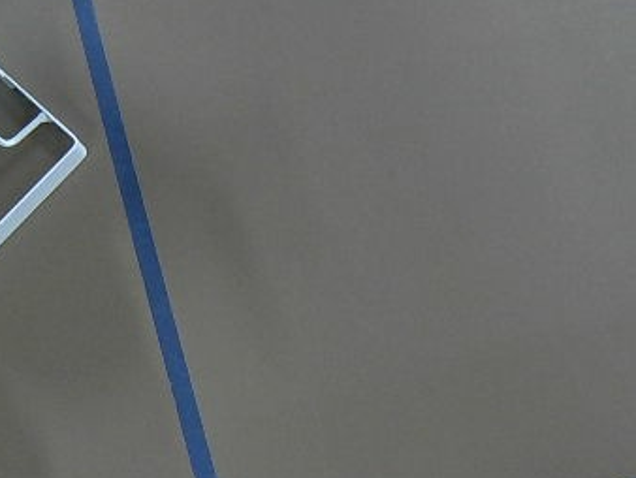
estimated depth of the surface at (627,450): 39.5 centimeters
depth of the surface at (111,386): 42.1 centimeters
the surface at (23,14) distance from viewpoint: 47.9 centimeters
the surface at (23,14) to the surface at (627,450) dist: 37.7 centimeters
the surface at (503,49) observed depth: 45.6 centimeters
